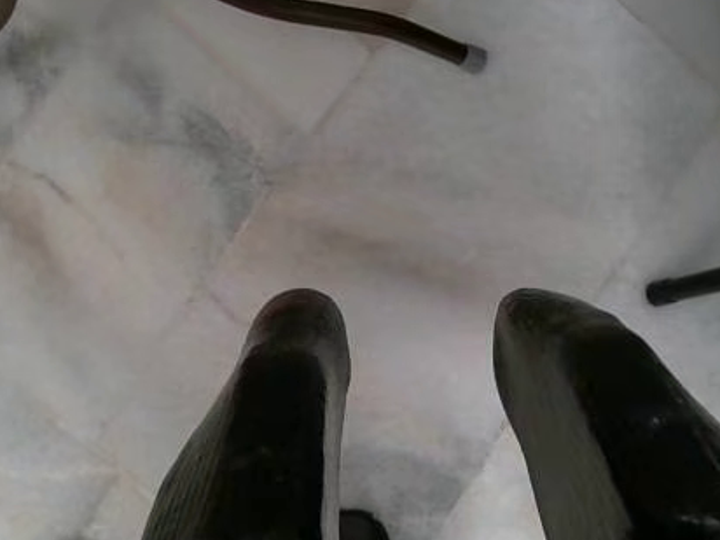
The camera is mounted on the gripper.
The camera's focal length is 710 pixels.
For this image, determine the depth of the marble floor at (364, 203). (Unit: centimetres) 71.2 centimeters
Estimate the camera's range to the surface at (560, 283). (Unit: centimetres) 68.1 centimeters
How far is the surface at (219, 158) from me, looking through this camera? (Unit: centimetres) 73.8 centimeters
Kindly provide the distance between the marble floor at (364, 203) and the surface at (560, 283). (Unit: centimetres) 20.7 centimeters
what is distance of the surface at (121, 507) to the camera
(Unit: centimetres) 67.5 centimeters
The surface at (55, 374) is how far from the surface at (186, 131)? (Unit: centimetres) 28.6 centimeters
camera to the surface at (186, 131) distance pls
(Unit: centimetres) 74.9 centimeters
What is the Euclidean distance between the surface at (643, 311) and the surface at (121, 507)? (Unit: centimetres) 53.3 centimeters
